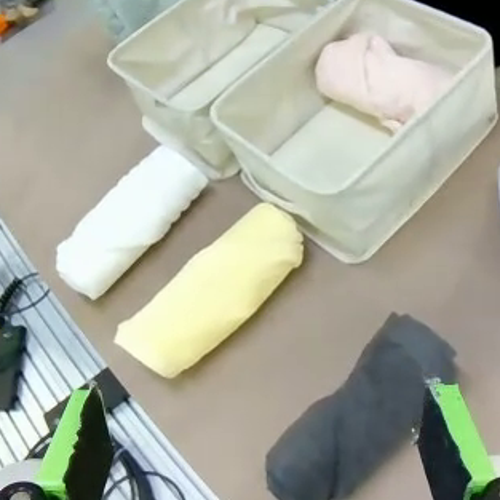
Q1. Determine the length of the white roll.
a) 4 cm b) 21 cm c) 10 cm d) 2 cm
A1. b

